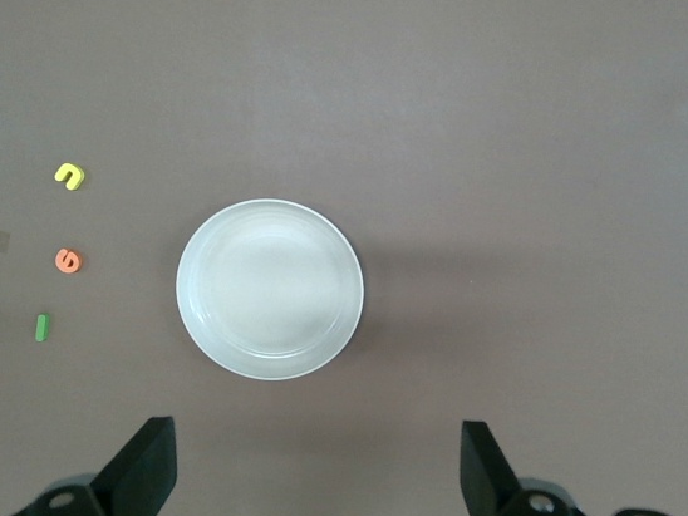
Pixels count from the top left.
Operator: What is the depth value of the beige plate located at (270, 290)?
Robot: 21.2 in
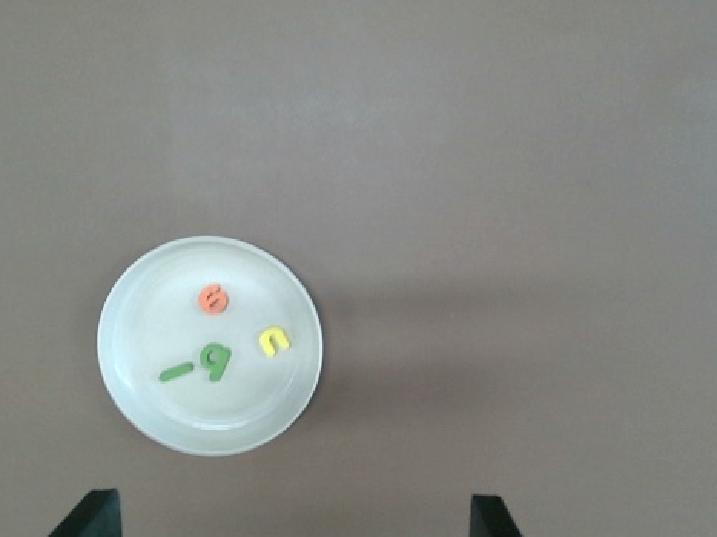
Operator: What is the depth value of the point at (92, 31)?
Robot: 20.1 in
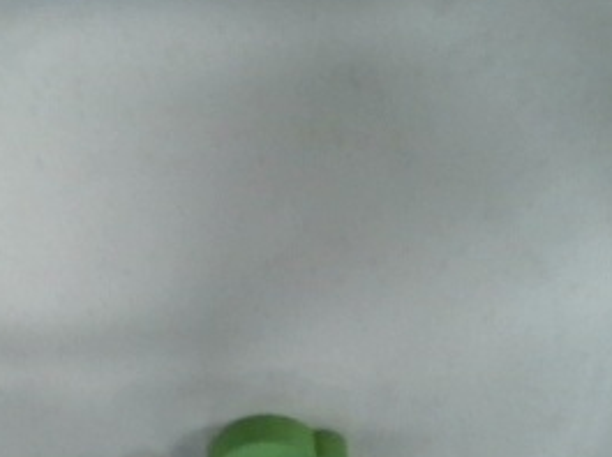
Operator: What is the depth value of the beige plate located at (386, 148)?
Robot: 5.7 in
